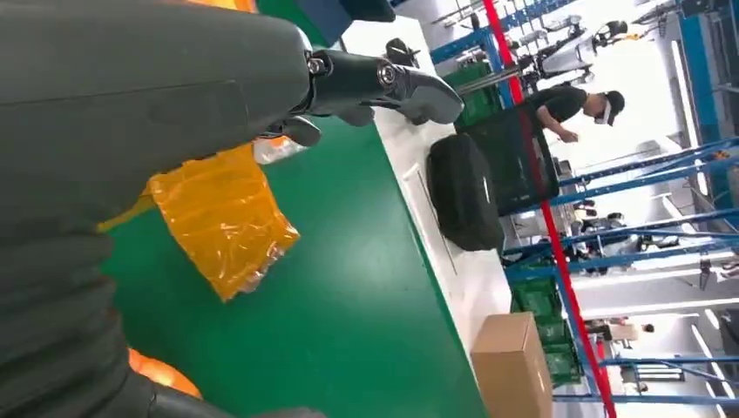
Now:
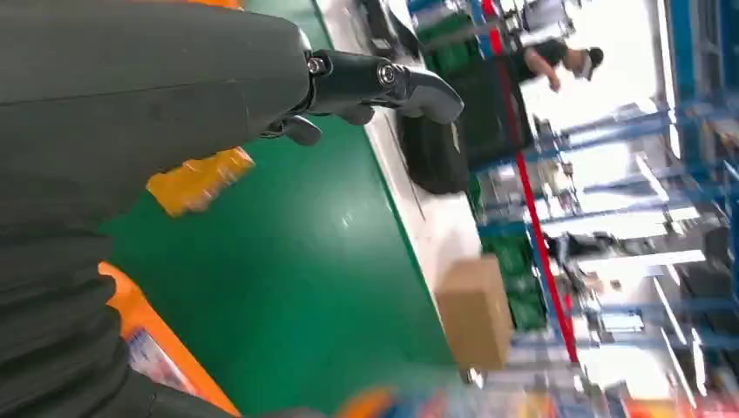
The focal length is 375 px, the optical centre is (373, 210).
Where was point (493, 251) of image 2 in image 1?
[518, 294]
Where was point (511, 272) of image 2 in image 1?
[539, 318]
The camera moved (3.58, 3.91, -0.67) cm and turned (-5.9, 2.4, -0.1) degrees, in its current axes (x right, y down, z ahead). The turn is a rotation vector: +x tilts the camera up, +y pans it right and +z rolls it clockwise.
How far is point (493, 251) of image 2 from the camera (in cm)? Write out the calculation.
Same point in image 1: (518, 294)
Lens distortion: small
Without the rotation = (518, 294) rotated by (5.9, -2.4, 0.1) degrees = (498, 254)
Shift in x = 498 - 493 = 5 px, too small to triangulate
Depth: about 264.3 cm
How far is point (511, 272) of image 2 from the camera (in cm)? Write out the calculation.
Same point in image 1: (539, 318)
Lens distortion: small
Without the rotation = (539, 318) rotated by (5.9, -2.4, 0.1) degrees = (517, 276)
Shift in x = 517 - 511 = 6 px, too small to triangulate
Depth: about 263.1 cm
